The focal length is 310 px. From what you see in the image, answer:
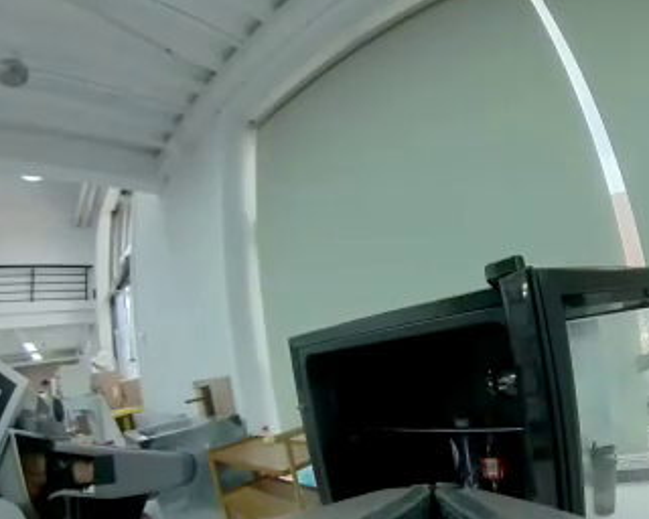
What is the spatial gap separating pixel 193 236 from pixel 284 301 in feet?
3.02

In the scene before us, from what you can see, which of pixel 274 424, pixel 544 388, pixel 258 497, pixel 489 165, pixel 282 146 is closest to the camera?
pixel 544 388

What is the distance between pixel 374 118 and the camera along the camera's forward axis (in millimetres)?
1414

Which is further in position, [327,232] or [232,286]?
[232,286]

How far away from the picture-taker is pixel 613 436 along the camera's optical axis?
175 millimetres

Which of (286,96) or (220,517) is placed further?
(286,96)

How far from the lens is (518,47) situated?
0.97 metres

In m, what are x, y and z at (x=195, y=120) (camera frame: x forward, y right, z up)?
(2.382, -0.998, 1.043)

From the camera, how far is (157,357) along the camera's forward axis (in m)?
2.65

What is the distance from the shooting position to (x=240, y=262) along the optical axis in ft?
6.06

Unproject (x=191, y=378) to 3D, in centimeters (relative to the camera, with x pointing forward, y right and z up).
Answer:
(205.6, -94.2, -75.5)

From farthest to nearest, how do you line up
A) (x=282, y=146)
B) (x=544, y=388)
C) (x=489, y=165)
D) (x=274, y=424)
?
(x=282, y=146), (x=274, y=424), (x=489, y=165), (x=544, y=388)

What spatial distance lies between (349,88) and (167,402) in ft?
8.71

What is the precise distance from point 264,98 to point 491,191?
5.385ft

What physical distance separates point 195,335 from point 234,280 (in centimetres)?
55.0

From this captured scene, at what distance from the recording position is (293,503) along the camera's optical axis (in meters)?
1.04

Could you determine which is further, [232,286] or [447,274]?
[232,286]

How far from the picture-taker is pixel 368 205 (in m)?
1.35

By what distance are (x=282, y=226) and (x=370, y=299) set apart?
0.72m

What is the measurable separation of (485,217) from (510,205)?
95 millimetres

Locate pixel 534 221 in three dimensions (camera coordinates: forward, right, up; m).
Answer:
(0.847, 0.660, 0.153)

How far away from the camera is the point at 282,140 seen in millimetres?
1906

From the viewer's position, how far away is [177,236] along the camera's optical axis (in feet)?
7.93
